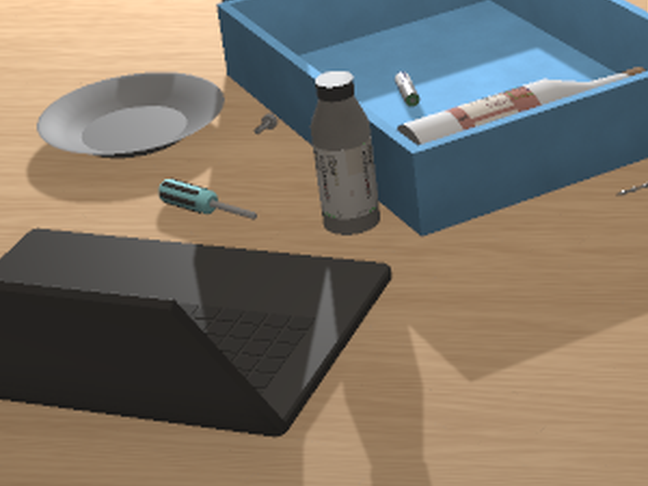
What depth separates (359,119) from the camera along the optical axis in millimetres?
1435

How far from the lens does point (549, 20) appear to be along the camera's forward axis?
5.775ft

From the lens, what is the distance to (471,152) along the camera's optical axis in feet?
4.736

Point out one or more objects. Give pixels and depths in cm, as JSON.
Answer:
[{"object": "screwdriver", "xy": [197, 199], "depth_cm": 152.2}, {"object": "plate", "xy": [130, 115], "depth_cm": 171.4}]

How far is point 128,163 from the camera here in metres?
1.636

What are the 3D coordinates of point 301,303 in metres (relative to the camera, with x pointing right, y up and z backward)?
(-0.017, -0.045, -1.365)

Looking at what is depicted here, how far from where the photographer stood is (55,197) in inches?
62.72

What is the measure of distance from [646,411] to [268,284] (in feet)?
1.071

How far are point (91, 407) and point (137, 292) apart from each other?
14.4 centimetres

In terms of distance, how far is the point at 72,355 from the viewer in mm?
1190

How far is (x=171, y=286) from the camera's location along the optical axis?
1411 mm

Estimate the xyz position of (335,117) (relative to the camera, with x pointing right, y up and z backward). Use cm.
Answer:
(0.9, 9.8, -142.7)

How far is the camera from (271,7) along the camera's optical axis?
176.0 centimetres
